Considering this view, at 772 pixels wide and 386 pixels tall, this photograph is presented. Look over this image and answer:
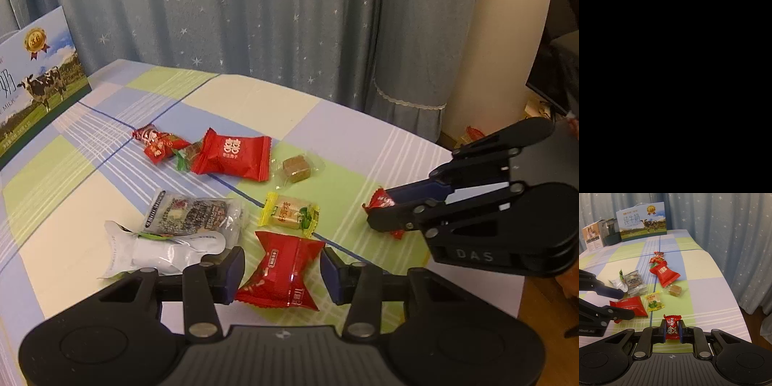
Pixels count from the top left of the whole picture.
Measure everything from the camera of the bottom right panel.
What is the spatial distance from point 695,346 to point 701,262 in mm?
296

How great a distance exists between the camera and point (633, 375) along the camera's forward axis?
36mm

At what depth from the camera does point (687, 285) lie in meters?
0.253

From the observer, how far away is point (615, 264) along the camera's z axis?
0.361 m

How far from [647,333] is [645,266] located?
0.279 metres

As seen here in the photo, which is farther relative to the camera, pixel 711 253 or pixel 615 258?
pixel 711 253

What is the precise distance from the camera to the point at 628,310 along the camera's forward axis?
159mm

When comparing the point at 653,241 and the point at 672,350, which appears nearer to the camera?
the point at 672,350

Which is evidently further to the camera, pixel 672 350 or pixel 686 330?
pixel 672 350

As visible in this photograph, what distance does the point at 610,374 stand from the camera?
0.111 ft

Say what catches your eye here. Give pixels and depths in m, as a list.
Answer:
- milk carton box [643, 221]: 0.518 m
- small red candy [672, 328]: 0.128 m

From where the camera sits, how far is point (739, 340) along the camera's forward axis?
64 millimetres

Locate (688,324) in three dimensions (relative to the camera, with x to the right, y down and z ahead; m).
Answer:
(0.021, 0.058, 0.180)

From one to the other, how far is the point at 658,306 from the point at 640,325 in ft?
0.167

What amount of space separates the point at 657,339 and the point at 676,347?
0.082 m

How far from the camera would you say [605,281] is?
0.291m

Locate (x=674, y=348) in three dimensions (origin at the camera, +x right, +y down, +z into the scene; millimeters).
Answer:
(-1, 88, 150)

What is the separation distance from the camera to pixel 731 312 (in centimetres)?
19.1
